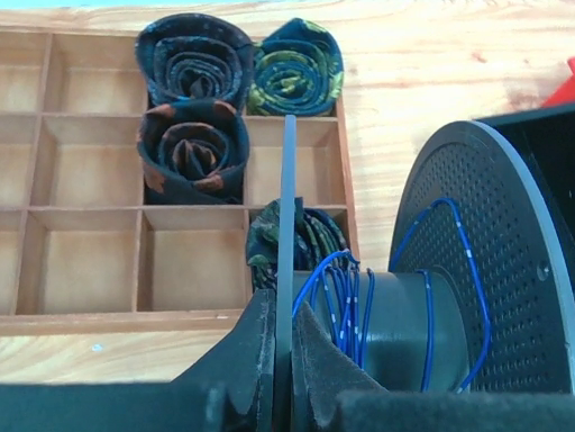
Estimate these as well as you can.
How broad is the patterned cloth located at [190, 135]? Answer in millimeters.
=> 83
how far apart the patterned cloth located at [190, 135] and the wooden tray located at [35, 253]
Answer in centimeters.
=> 15.6
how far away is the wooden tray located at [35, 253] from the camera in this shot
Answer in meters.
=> 0.384
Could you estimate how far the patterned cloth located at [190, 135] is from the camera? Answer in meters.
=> 0.403
